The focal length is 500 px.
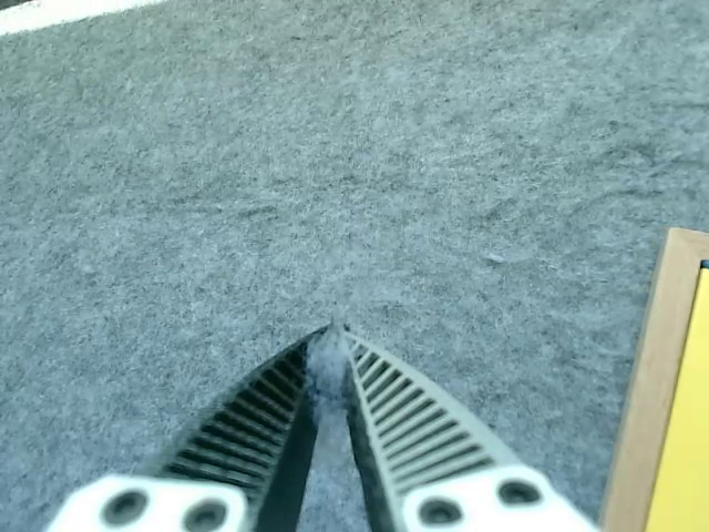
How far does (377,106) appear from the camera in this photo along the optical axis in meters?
0.22

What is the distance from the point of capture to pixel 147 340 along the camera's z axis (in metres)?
0.21

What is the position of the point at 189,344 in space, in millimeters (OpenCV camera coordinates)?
(-65, 31, 200)

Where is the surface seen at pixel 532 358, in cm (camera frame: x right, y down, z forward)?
(5.8, 3.0, 16.3)

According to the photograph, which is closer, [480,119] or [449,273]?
[449,273]

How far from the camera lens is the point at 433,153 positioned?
0.668ft

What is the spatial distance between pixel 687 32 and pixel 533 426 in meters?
0.16

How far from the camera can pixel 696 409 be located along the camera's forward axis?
0.458ft

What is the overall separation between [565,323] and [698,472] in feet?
0.17

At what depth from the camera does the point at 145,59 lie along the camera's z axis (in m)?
0.28

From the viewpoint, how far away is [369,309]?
18.4 cm

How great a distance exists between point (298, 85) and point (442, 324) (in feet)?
0.45

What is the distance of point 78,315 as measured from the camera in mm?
222

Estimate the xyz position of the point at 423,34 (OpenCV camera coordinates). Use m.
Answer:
(0.032, -0.106, 0.230)

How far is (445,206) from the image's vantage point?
19.3 centimetres

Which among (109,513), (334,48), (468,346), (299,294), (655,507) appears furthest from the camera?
(334,48)

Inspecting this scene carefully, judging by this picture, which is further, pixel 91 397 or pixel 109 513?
pixel 91 397

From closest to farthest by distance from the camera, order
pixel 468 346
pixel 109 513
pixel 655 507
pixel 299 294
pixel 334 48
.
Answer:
pixel 109 513 → pixel 655 507 → pixel 468 346 → pixel 299 294 → pixel 334 48

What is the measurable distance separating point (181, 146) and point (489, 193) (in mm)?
150

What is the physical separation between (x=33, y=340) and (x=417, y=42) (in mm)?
219

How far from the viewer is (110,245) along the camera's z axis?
0.23 meters

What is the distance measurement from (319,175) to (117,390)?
0.393 ft

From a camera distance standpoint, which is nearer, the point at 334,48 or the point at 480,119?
the point at 480,119
